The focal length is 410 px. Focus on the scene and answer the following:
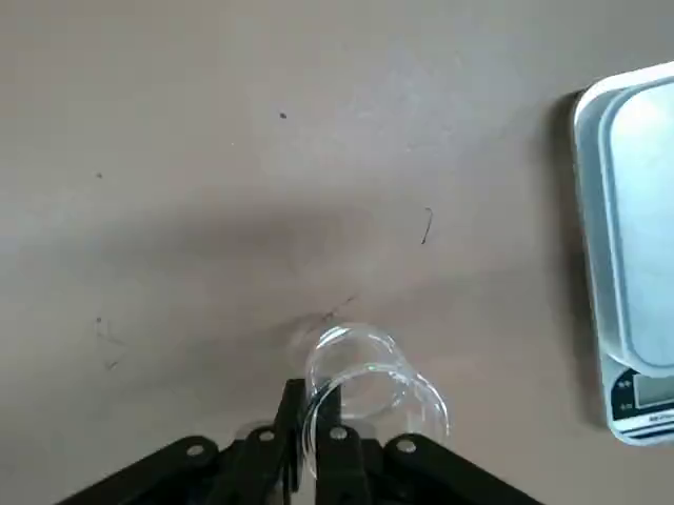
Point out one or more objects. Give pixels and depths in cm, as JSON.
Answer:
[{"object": "white electronic scale", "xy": [629, 254], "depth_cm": 19.5}, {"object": "measuring cup", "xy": [363, 394], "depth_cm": 22.4}]

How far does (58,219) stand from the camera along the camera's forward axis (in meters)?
0.22

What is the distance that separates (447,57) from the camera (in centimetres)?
20.8

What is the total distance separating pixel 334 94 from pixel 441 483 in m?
0.18

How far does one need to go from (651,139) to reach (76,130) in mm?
281

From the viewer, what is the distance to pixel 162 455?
10.2 cm

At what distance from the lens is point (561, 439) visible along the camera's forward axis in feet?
0.82

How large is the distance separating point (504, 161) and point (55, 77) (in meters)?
0.24

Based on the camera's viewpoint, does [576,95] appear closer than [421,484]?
No

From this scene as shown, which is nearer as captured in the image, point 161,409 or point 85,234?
point 85,234

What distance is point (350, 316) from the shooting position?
0.765 ft

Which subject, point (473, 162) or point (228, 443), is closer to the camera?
point (473, 162)

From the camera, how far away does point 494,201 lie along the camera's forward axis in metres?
0.22

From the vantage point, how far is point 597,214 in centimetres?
19.8

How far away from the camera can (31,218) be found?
0.717ft

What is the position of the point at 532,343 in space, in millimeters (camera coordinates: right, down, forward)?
(114, 53, 239)

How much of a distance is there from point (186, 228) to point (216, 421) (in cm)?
11.7

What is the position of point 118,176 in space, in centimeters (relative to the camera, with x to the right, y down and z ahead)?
(-11.7, -4.2, 21.6)
